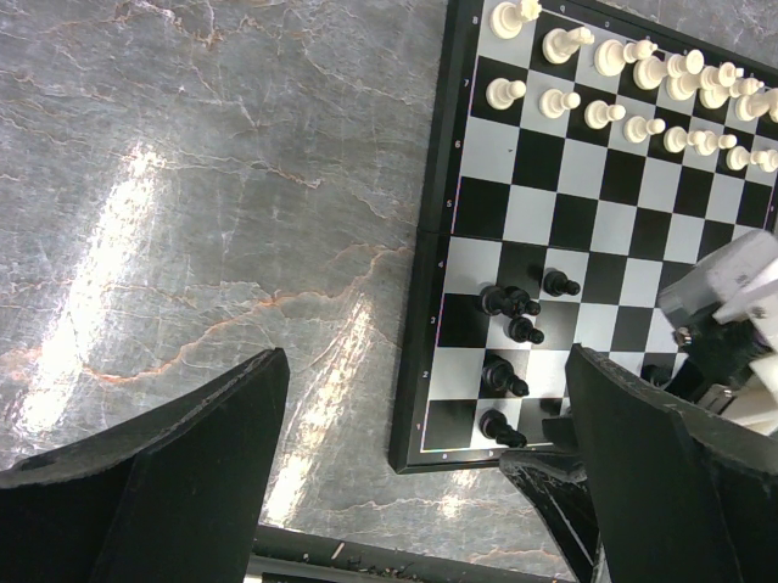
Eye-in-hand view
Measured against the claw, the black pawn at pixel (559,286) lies right.
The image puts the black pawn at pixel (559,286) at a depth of 12.6 in.
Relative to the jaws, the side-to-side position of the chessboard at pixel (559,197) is 3.0 in to the right.
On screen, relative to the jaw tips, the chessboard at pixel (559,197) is higher.
